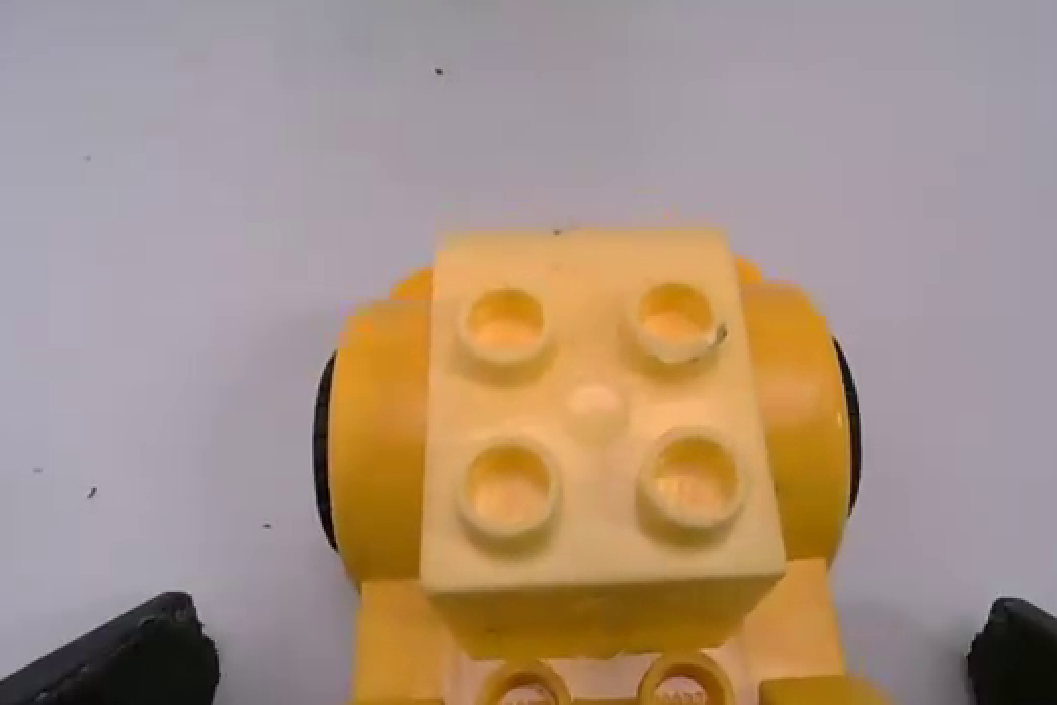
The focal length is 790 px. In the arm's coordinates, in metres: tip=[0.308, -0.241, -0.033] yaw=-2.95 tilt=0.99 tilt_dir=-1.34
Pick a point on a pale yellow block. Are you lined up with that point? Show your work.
Pale yellow block: pixel (598, 408)
Spot straight below the gripper: (588, 643)
Offset right in the picture ≈ 0.003 m
Offset up in the picture ≈ 0.015 m
Picture right, in the arm's axes = (cos(yaw), sin(yaw)) = (cos(-2.95), sin(-2.95)) = (-0.982, -0.190)
Picture up, in the arm's axes = (-sin(yaw), cos(yaw)) = (0.190, -0.982)
Move = offset right × picture right + offset up × picture up = 0.003 × (-0.982, -0.190) + 0.015 × (0.190, -0.982) = (0.000, -0.015) m
Goal = tip + move = (0.308, -0.241) + (0.000, -0.015) = (0.308, -0.256) m
Length of the move = √(0.000² + (-0.015)²) = 0.015 m
Lined up (within 0.02 m)? 0.015 < 0.02, so yes
